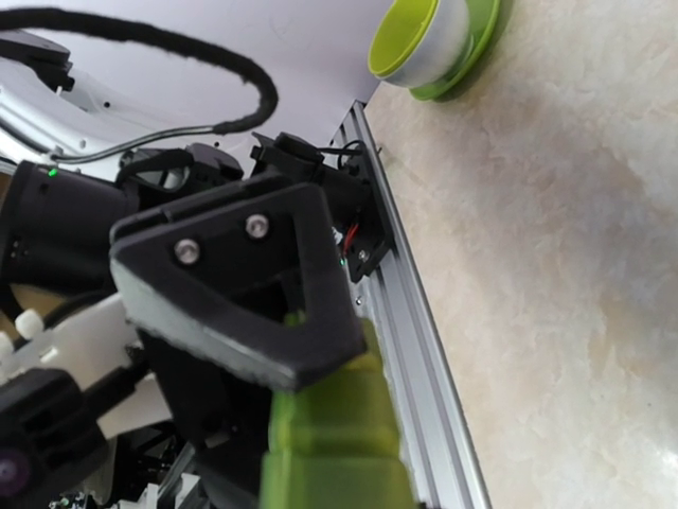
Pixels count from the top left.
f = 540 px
(1) Tell me the distance from the viewpoint to the surface at (315, 162). (in millimetres)
Solution: 555
(2) Please compare the surface at (354, 366) and the surface at (533, 321) and say which is nearer to the camera.
Solution: surface at (354, 366)
(3) camera to the surface at (307, 461) distance pls
(in millimetres)
Solution: 93
(4) Calculate the distance from the surface at (533, 321) to the surface at (43, 188). (in millimetres)
Solution: 286
(5) I'd like the distance from the camera to the surface at (43, 188). (in millimetres)
Solution: 209
(6) Does the surface at (598, 111) or the surface at (247, 39) sit farther from the camera?
Solution: surface at (247, 39)
(7) Tell me how far it is between the surface at (247, 39) and the surface at (307, 461). (in millimetres)
Solution: 688
